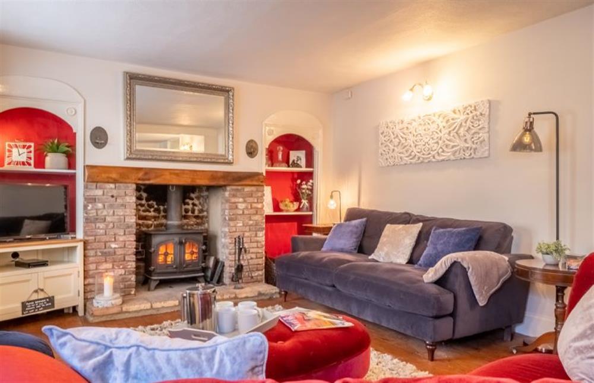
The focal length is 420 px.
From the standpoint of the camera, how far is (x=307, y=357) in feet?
5.81

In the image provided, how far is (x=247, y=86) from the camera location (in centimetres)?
519

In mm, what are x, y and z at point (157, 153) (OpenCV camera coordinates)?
(-1528, -415, 4613)

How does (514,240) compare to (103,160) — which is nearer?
(514,240)

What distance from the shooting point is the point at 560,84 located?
127 inches

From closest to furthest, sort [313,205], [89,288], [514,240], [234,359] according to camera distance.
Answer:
[234,359] → [514,240] → [89,288] → [313,205]

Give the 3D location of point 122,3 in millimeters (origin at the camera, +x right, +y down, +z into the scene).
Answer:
(-1239, -1334, 3002)

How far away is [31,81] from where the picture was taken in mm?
3973

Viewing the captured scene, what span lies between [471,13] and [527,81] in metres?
0.78

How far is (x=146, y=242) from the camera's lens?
4.79m

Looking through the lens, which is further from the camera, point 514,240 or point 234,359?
point 514,240

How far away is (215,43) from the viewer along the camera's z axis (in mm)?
3820

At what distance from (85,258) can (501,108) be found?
4101mm

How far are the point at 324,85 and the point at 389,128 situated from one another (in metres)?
1.11

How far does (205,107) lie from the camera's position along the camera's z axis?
16.1 feet

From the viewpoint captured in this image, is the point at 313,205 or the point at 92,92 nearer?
the point at 92,92

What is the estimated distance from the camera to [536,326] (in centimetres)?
330

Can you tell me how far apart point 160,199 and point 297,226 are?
186cm

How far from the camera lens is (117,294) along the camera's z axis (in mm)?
4086

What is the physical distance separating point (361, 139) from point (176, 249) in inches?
102

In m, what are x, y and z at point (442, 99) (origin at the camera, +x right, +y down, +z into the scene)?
(1.45, -0.92, 4.20)

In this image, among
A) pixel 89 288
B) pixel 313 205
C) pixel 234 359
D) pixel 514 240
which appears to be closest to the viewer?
pixel 234 359

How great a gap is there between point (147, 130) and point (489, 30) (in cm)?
346
